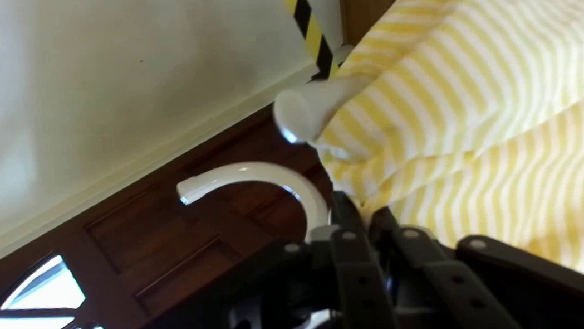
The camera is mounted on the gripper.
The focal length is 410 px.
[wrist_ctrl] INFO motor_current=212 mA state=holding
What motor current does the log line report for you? 212 mA
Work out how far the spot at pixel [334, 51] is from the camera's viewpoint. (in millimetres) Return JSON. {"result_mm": 2093}
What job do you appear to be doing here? I seem to be handling a striped cloth or garment on a white hanger.
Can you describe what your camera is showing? A black gripper is in front of a white hanger-like object with a curved hook and a yellow-and-white striped cloth, with a pale wall, striped tape and dark brown wooden panelling behind.
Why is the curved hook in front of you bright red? The curved hook isn't red; it's white.
